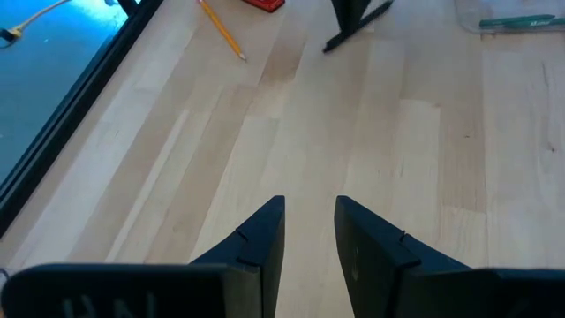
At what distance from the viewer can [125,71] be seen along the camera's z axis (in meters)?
0.449

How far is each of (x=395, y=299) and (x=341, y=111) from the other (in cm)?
31.5

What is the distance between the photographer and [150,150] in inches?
14.63

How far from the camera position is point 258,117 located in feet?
1.220

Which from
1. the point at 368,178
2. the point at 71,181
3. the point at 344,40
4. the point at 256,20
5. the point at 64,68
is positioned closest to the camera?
the point at 368,178

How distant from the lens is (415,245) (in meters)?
0.067

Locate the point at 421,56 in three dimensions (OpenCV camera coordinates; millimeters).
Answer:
(183, -142, 381)

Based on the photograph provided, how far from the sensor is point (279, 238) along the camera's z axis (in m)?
0.081

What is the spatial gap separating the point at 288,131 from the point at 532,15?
0.367 meters

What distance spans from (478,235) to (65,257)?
437mm

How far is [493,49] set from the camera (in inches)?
14.58

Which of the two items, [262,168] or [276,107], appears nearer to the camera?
[262,168]

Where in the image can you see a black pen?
[357,27]

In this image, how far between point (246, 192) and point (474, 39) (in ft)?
1.197

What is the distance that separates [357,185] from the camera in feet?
1.023

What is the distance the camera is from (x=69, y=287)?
0.035 metres

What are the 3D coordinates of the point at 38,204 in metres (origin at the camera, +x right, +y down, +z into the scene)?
(-0.310, 0.054, 0.356)

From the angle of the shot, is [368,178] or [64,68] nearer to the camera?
[368,178]
